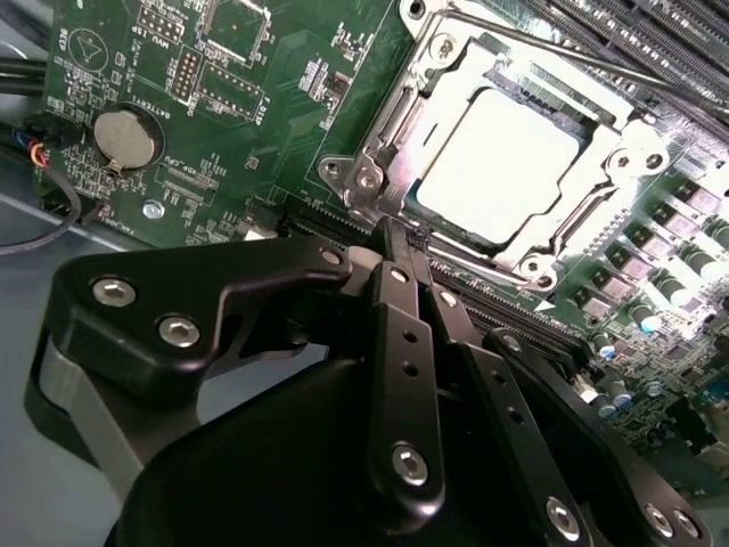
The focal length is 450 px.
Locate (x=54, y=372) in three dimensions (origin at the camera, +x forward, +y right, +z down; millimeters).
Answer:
(71, -49, 16)

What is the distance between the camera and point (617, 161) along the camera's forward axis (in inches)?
5.74

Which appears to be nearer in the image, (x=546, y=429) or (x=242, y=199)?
(x=546, y=429)

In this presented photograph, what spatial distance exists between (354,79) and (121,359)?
0.111 metres

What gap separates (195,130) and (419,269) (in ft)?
0.294

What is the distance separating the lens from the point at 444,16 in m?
0.128

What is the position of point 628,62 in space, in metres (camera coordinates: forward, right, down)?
(0.134, 0.080, -0.063)

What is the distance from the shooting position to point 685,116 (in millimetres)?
143

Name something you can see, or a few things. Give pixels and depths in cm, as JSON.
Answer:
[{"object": "board", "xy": [229, 103], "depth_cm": 14.8}, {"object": "thin rod", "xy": [570, 51], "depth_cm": 13.3}, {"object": "cpu", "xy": [492, 160], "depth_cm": 14.5}]

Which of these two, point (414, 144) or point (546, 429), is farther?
point (414, 144)

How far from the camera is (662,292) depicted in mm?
175

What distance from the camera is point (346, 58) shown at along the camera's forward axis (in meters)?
0.139

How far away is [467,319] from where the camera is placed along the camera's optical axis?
120 millimetres

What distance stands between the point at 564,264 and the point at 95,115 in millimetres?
178

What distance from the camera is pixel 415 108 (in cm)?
14.0

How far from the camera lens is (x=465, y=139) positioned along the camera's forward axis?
142 mm

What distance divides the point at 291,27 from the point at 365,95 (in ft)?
0.097

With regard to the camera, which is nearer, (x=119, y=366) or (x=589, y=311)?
(x=119, y=366)
